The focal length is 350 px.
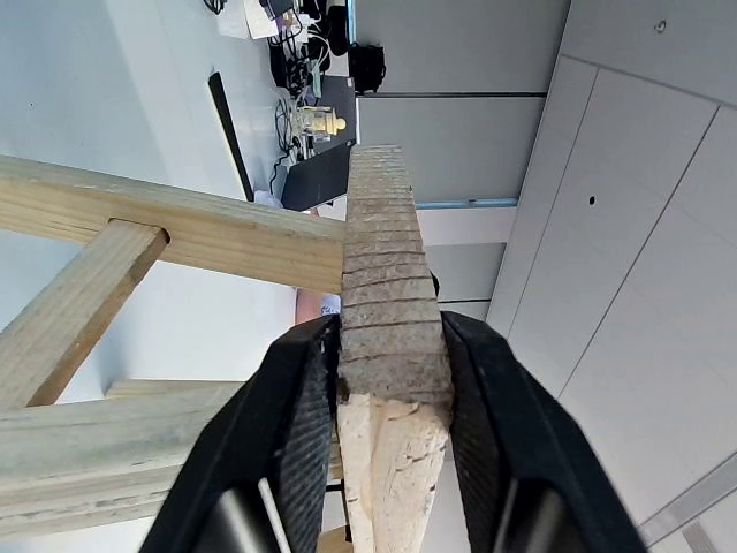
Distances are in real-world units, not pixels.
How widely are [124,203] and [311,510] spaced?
159mm

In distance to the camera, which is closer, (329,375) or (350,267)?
(329,375)

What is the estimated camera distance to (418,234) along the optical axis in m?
0.124

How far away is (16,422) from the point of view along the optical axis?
3.74 inches

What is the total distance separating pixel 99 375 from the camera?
27.0 cm

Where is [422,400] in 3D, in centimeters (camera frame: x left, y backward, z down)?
(-0.9, -7.6, 2.2)

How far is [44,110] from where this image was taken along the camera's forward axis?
227mm

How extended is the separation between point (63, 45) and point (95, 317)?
0.816 feet

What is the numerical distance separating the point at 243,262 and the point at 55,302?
7.2cm

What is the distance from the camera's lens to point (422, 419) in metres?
0.080

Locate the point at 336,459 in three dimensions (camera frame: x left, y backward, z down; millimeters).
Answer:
(12, -96, 44)

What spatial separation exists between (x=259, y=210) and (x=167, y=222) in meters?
0.042

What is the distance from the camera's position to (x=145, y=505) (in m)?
0.097

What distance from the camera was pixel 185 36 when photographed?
17.04 inches

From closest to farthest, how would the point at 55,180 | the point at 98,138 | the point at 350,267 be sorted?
the point at 350,267 < the point at 55,180 < the point at 98,138

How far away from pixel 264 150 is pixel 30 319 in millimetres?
769

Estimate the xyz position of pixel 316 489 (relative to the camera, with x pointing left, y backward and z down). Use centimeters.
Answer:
(1.4, -7.4, 4.0)

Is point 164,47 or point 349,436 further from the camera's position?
point 164,47

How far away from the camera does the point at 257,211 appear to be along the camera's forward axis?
6.47 inches

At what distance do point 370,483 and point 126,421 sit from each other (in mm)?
72

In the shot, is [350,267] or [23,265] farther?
[23,265]

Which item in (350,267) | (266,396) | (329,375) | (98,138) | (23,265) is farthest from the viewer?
(98,138)

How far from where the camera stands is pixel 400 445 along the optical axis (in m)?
0.086
